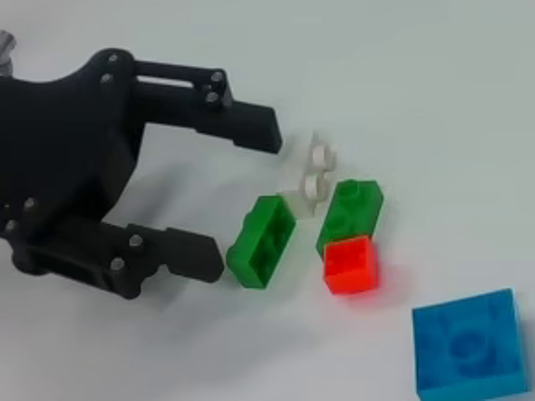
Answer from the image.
Query: Tell me if the red block would slide into a 4 cm opening without touching the sides. Answer in JSON.
Result: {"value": true}
Query: Depth of the red block from the viewer in centimeters? Answer in JSON.
Result: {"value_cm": 37.9}
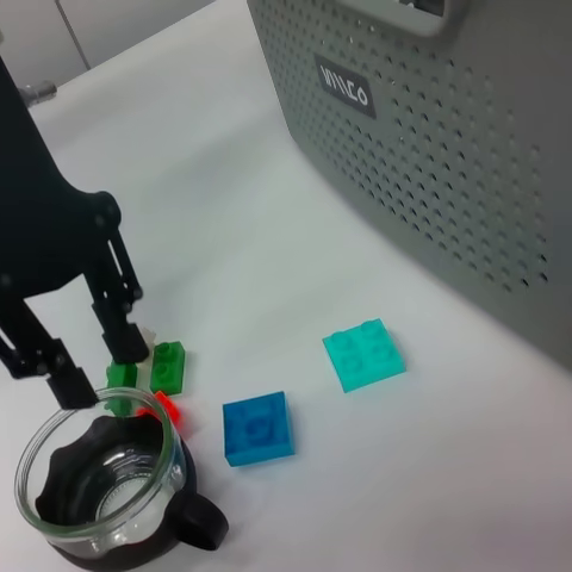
Query: Tell me if the teal block at (364, 354) would slide into a 5.2 cm opening without touching the sides. Answer in JSON.
Result: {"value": true}
Query: Depth of the cup from the viewer in centimeters? Answer in JSON.
Result: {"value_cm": 36.2}
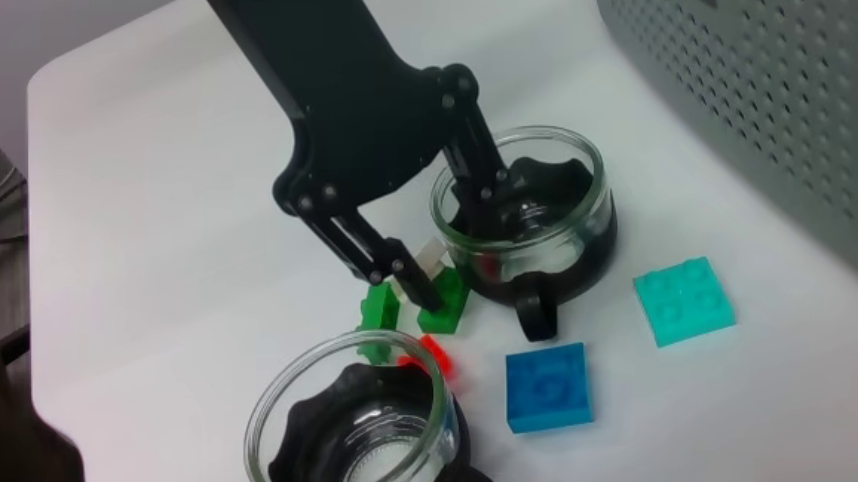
Query: Depth of the teal block at (685, 303) from the viewer in centimeters? Answer in JSON.
Result: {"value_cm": 36.1}
